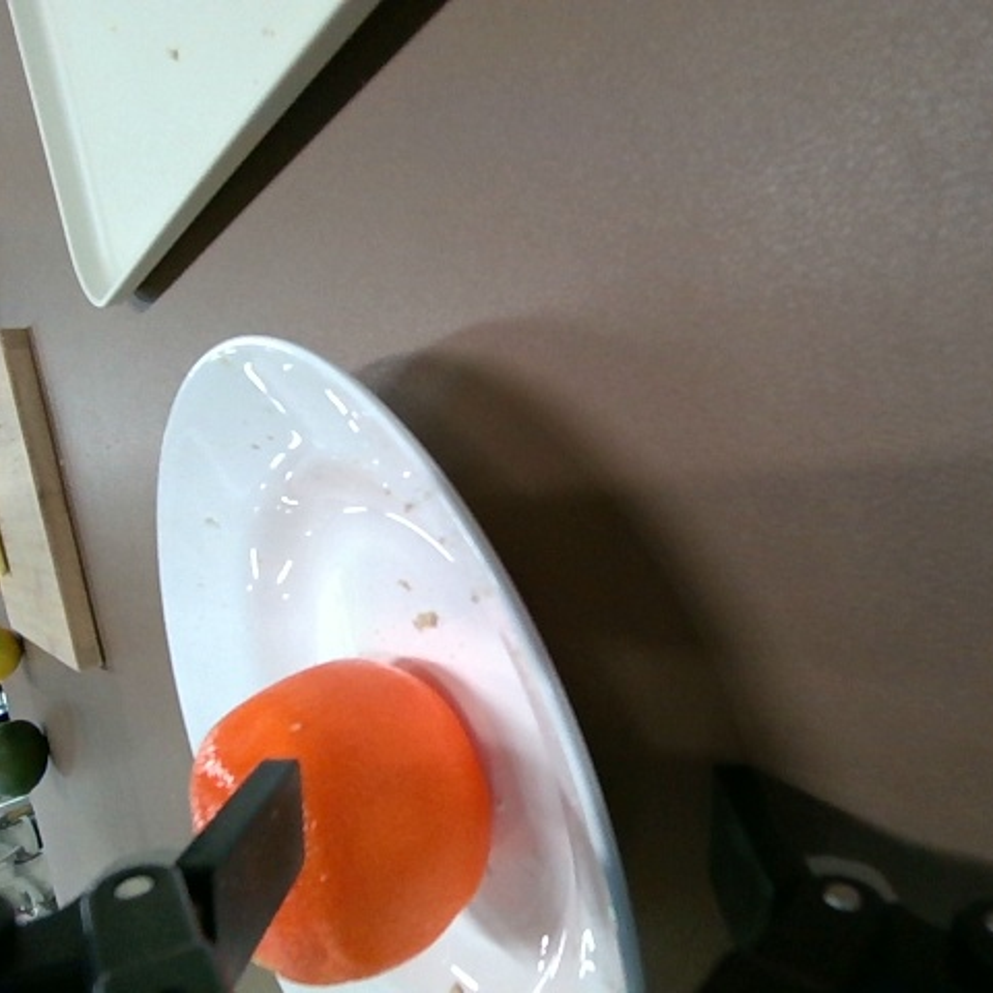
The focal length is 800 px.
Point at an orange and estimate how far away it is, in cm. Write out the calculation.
Location: (375, 818)
Opposite edges: (285, 681), (416, 955)
Apparent size = √((416 − 285)² + (955 − 681)²) = 304 px
Real size ≈ 6.9 cm
Depth = focal length × real size ÷ apparent size = 800 × 6.9 ÷ 304 = 18.2 cm
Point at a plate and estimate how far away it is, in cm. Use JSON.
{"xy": [313, 538], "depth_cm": 23.6}
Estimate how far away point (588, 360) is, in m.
0.15
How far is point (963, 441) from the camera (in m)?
0.11
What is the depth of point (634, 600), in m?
0.16
